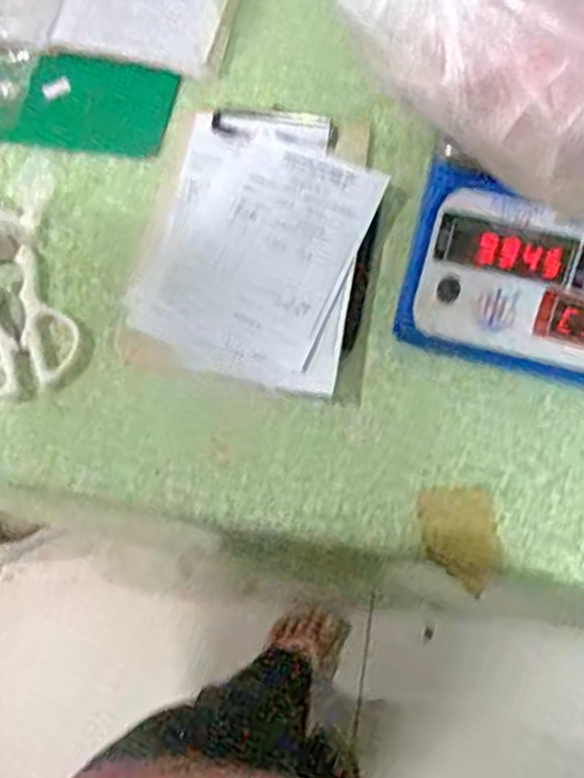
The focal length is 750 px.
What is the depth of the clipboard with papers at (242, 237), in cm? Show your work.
Endpoints: (299, 112), (229, 379)
Real span ≈ 19.9 cm
Apparent span = √((299 − 229)² + (379 − 112)²) = 276 px
Depth = focal length × real span / apparent span = 750 × 19.9 / 276 = 54.1 cm
